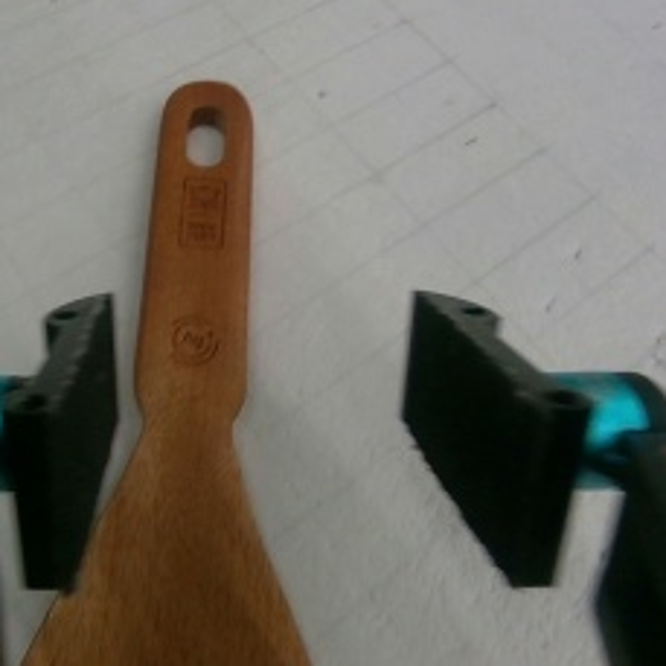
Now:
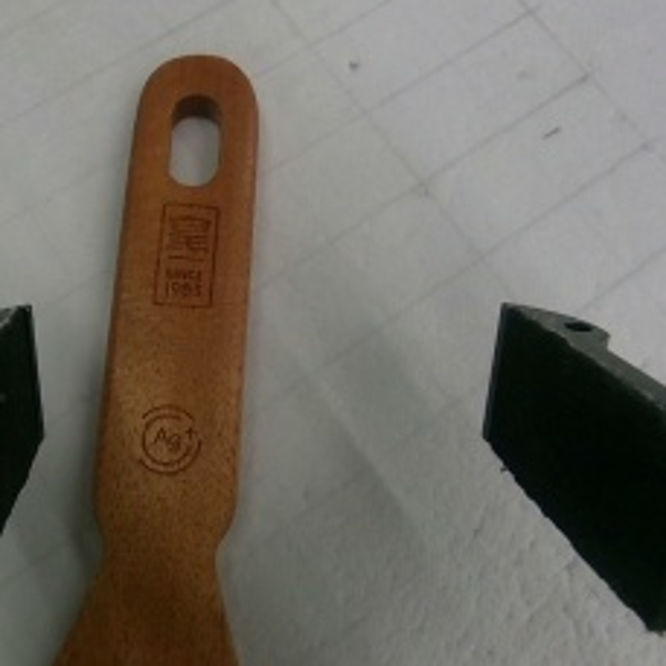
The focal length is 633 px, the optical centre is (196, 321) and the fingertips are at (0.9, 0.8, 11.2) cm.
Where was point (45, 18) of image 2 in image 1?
[88, 58]
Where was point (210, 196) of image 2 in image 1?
[220, 173]
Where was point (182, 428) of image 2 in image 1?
[203, 331]
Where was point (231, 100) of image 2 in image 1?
[232, 110]
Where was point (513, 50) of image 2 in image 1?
[438, 86]
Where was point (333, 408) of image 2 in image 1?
[316, 331]
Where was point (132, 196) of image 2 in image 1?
[161, 172]
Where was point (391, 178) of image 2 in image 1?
[352, 170]
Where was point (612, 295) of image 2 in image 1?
[524, 252]
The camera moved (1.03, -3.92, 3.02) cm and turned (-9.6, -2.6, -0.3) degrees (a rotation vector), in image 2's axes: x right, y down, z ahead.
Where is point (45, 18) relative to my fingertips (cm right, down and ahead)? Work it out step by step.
Match in image 1: (88, 58)
Lens distortion: small
Corrected for the turn = (88, 58) rotated by (9.6, 2.6, 0.3) degrees = (111, -75)
Parallax in y = -75 − 18 = -93 px
Pixels from centre = -75 − 321 = -396 px
Depth = (focal length × move down − pixels from centre × move ahead) ÷ parallax = (633 × (-3.92) − (-396) × 3.02) ÷ (-93) = (-2481.36 − (-1195.92)) ÷ (-93) = -1285.44 ÷ (-93) = 13.8 cm
Right of the camera = (x − centre x) × depth ÷ focal length = (45 − 196) × 13.8 ÷ 633 = -3.3 cm
Down from the camera = (y − centre y) × depth ÷ focal length = (18 − 321) × 13.8 ÷ 633 = -6.6 cm
Offset = (right, down, depth) − fingertips = (-3.3, -6.6, 13.8) − (0.9, 0.8, 11.2) = (-4.2, -7.4, 2.6) cm
Is that point where the fingertips would close? no
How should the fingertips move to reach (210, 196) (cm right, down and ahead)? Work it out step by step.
Match in image 1: (220, 173)
Lens distortion: small
Corrected for the turn = (220, 173) rotated by (9.6, 2.6, 0.3) degrees = (252, 55)
Parallax in y = 55 − 196 = -141 px
Pixels from centre = 55 − 321 = -266 px
Depth = (focal length × move down − pixels from centre × move ahead) ÷ parallax = (633 × (-3.92) − (-266) × 3.02) ÷ (-141) = (-2481.36 − (-803.32)) ÷ (-141) = -1678.04 ÷ (-141) = 11.9 cm
Right of the camera = (x − centre x) × depth ÷ focal length = (210 − 196) × 11.9 ÷ 633 = 0.3 cm
Down from the camera = (y − centre y) × depth ÷ focal length = (196 − 321) × 11.9 ÷ 633 = -2.3 cm
Offset = (right, down, depth) − fingertips = (0.3, -2.3, 11.9) − (0.9, 0.8, 11.2) = (-0.6, -3.1, 0.7) cm
Is that point where the fingertips would close? no
